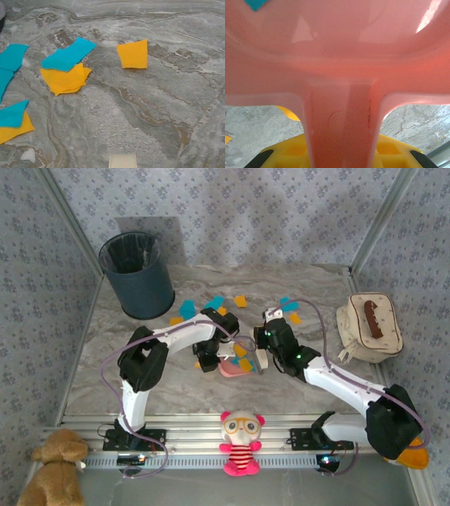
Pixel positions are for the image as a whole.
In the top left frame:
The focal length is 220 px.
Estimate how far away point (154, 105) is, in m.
0.298
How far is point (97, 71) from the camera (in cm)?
34.6
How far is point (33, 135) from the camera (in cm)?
29.9
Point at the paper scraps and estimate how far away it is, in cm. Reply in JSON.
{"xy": [132, 54], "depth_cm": 35.4}
